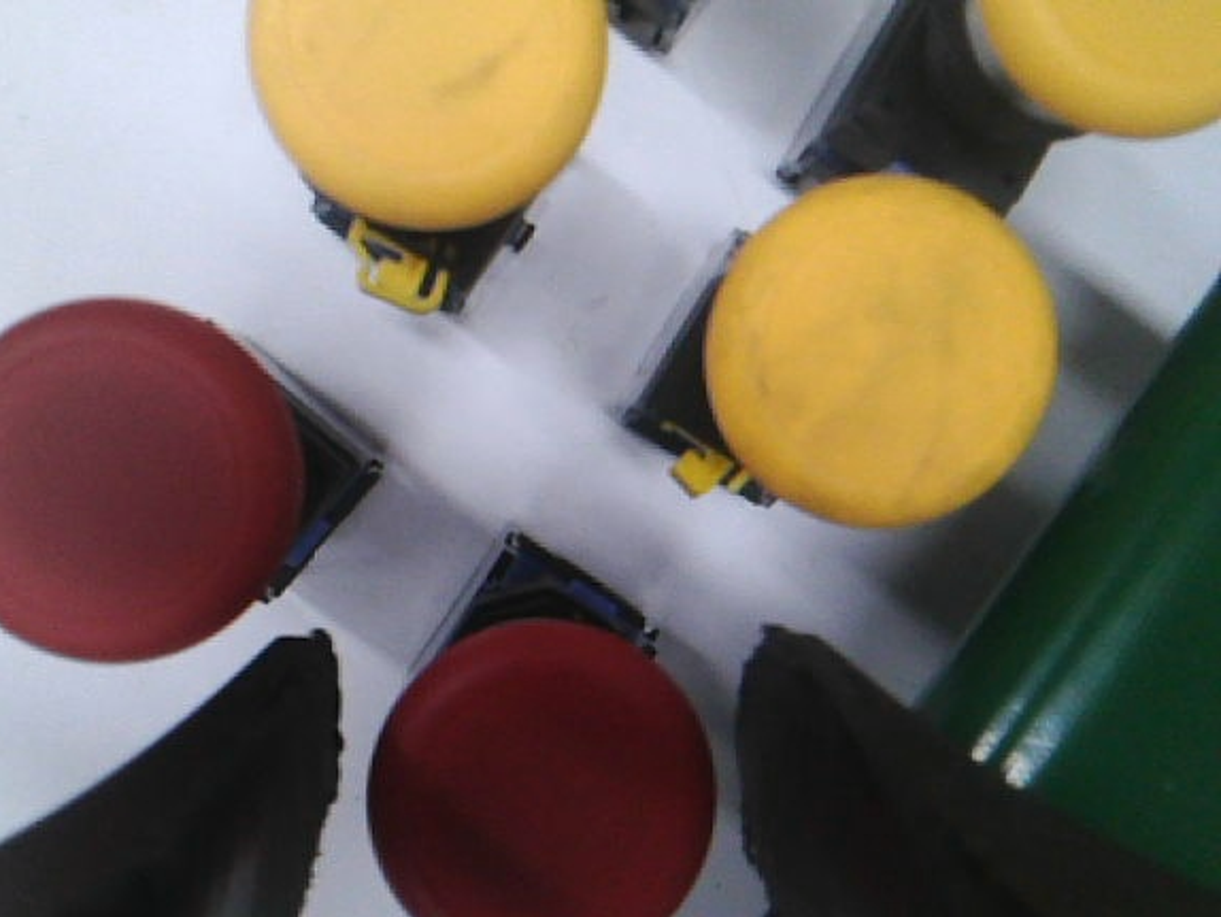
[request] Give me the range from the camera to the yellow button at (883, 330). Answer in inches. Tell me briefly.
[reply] In camera coordinates, the yellow button at (883, 330) has a depth of 4.4 in.
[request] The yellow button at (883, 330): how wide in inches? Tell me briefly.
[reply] Side to side, the width of the yellow button at (883, 330) is about 1.5 in.
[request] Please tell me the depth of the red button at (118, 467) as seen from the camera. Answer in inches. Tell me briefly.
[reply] The red button at (118, 467) appears at a camera distance of 4.3 in.
